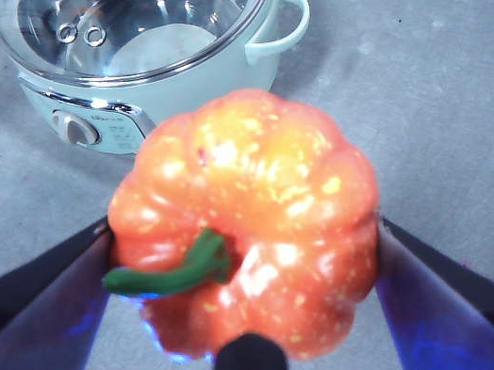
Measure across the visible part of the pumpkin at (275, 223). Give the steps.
Real size ≈ 6.9 cm
Edges: (109, 222), (376, 225)
Size in the image = √((376 − 109)² + (225 − 222)²) = 267 px
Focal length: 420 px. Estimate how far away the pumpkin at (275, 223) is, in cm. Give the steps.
Distance = focal length × real size ÷ size in the image = 420 × 6.9 ÷ 267 = 10.9 cm
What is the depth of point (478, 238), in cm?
36.5
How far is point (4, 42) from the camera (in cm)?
34.0
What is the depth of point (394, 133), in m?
0.421
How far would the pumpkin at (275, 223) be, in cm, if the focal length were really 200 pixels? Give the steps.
Distance = focal length × real size ÷ size in the image = 200 × 6.9 ÷ 267 = 5.2 cm
